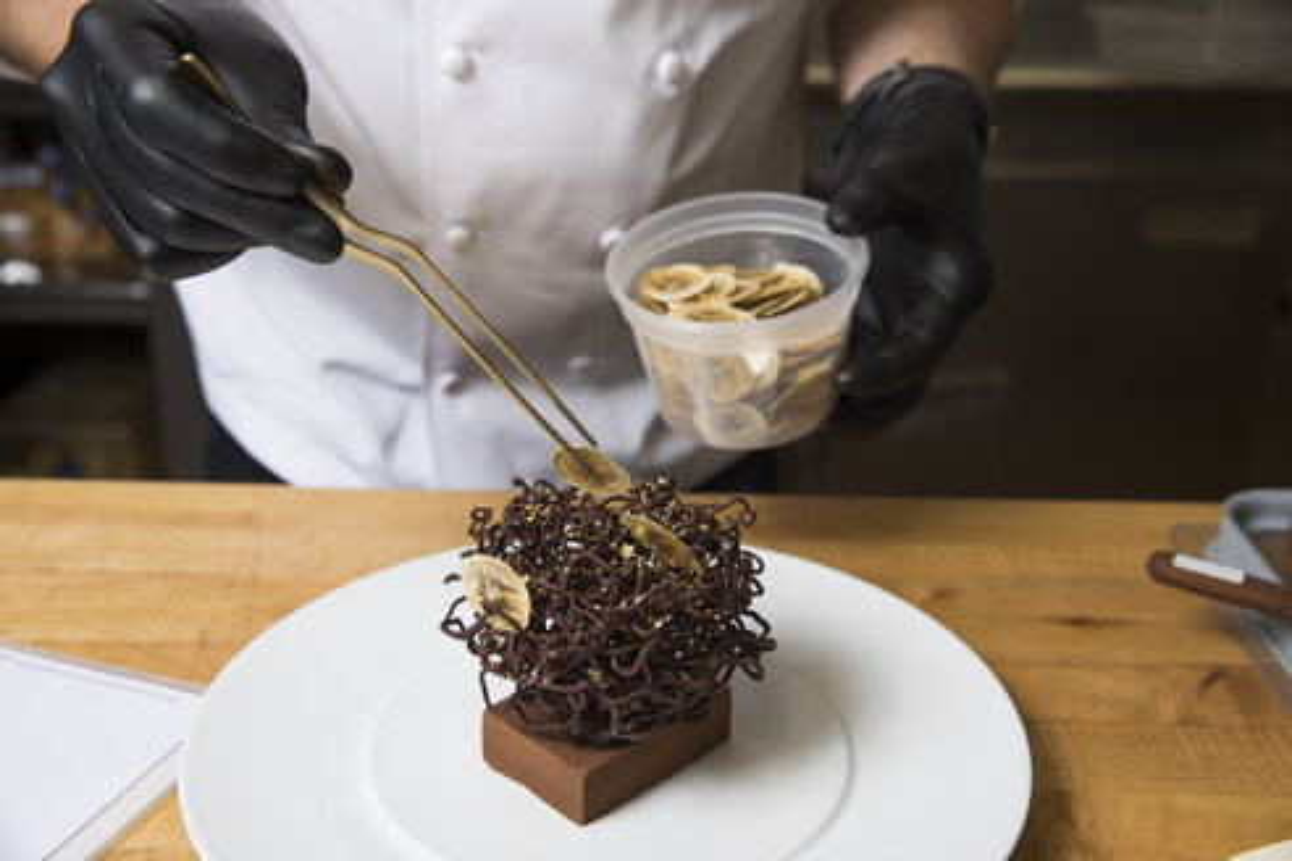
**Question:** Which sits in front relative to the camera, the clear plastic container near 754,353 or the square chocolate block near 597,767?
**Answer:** The square chocolate block.

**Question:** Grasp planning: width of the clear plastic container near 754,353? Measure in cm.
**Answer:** 10.6 centimeters.

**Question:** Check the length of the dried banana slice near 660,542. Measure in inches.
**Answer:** 1.3 inches.

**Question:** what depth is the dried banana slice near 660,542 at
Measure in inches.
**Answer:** 28.7 inches.

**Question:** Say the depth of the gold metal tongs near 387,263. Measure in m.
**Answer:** 0.745 meters.

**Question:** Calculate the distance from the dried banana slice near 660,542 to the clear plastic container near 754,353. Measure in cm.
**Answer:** 12.1 centimeters.

